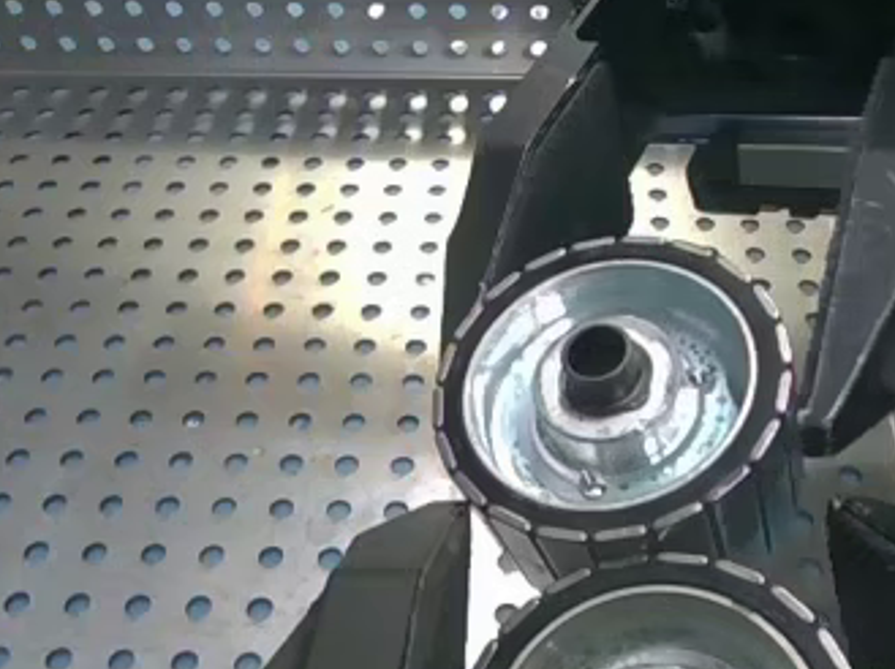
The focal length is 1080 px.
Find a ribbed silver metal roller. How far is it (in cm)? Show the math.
Location: (618, 382)
Endpoints: (435, 425), (792, 387)
Size in the image = √((792 - 435)² + (425 - 387)²) = 359 px
Real size ≈ 3.9 cm
Depth = focal length × real size / size in the image = 1080 × 3.9 / 359 = 11.7 cm
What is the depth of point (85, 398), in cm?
29.3
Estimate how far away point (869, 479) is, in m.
0.262
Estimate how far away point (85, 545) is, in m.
0.262
